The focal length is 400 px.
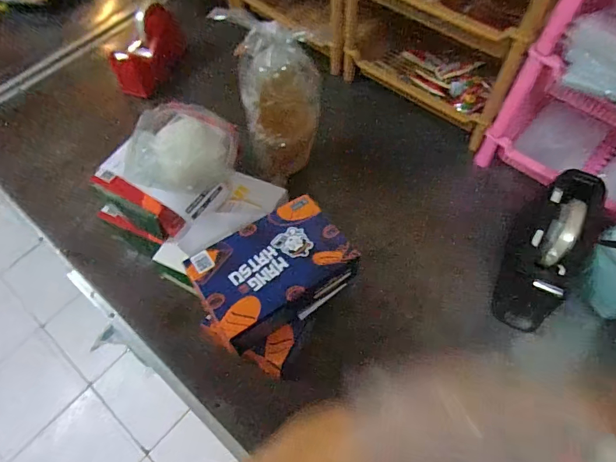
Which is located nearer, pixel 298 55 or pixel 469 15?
pixel 298 55

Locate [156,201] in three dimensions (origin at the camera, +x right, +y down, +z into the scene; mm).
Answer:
(-193, -38, 512)

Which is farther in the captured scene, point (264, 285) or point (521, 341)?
point (521, 341)

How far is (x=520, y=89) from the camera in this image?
541mm

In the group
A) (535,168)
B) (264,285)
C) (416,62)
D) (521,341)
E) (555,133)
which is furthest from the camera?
(416,62)

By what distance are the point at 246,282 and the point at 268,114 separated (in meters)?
0.225

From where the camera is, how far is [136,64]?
29.17 inches

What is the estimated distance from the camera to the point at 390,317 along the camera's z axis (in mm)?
570

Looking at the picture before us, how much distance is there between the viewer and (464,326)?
1.789 feet

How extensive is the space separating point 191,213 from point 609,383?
550 mm

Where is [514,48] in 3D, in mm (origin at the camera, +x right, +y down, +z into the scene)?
(261, -230, 511)

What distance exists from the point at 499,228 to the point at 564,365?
0.199 m

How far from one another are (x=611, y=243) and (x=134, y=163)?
0.592 metres

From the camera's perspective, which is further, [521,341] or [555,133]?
[555,133]

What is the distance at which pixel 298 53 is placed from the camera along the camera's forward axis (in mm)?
515

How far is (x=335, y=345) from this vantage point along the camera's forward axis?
55.9cm

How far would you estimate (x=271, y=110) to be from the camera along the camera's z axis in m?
0.529

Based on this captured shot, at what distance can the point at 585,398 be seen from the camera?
46.9 centimetres

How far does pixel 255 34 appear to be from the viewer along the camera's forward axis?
49.1 centimetres

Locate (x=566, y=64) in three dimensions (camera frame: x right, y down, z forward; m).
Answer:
(0.295, -0.190, 0.463)

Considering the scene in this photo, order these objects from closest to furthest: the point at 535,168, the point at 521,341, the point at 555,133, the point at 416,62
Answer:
the point at 521,341, the point at 535,168, the point at 555,133, the point at 416,62

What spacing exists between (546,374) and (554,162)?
13.82 inches

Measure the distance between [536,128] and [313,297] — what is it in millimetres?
503
